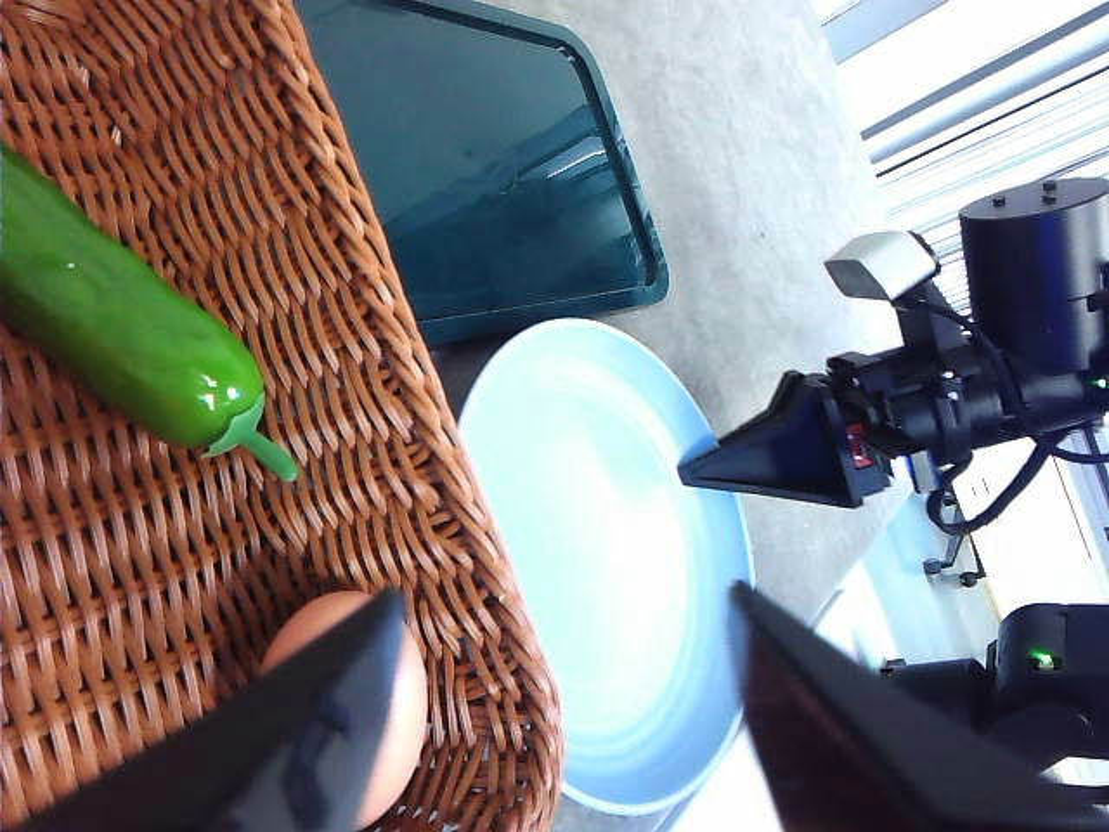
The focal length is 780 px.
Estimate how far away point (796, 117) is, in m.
0.761
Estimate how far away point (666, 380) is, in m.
0.400
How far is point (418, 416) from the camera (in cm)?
22.3
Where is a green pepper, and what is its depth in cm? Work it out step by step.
Pixel: (144, 347)
Opposite edges: (88, 385), (169, 288)
Size in the image = sqrt((169 - 88)^2 + (385 - 288)^2) = 126 px
Actual size ≈ 3.0 cm
Depth = focal length * actual size / size in the image = 780 * 3.0 / 126 = 18.6 cm
